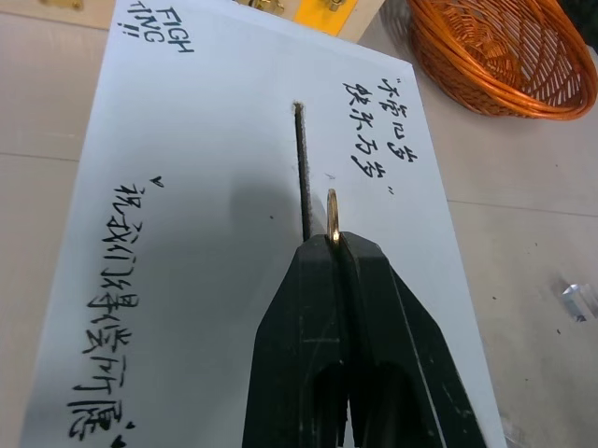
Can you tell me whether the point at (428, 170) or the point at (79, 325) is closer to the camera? the point at (79, 325)
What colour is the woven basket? Orange-brown
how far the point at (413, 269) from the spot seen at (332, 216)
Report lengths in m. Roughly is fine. around 0.04 meters
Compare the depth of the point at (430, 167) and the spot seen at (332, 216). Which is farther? the point at (430, 167)
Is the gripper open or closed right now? The gripper is closed, pinching a thin gold-coloured item between its fingertips.
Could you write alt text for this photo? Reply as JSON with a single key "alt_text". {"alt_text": "A black gripper above a white surface with a dark slot and handwritten black lettering, with a woven basket nearby."}
